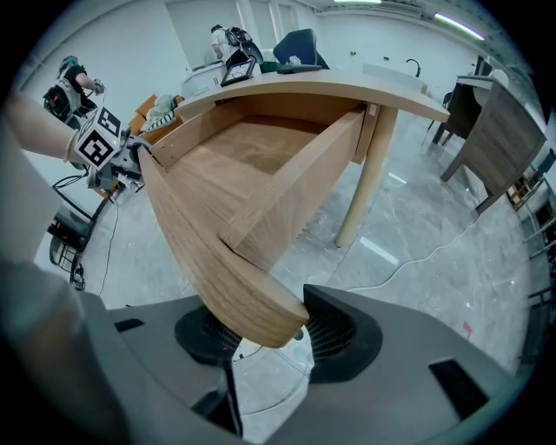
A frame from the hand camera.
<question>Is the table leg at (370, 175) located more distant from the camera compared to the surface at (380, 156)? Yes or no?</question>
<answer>yes</answer>
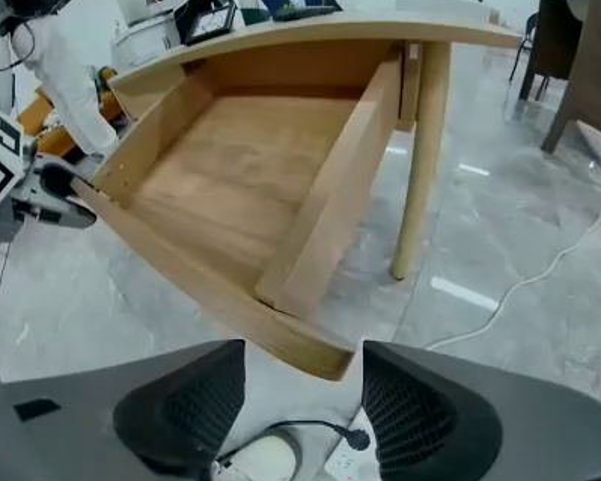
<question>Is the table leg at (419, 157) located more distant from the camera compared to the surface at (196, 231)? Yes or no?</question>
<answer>yes</answer>
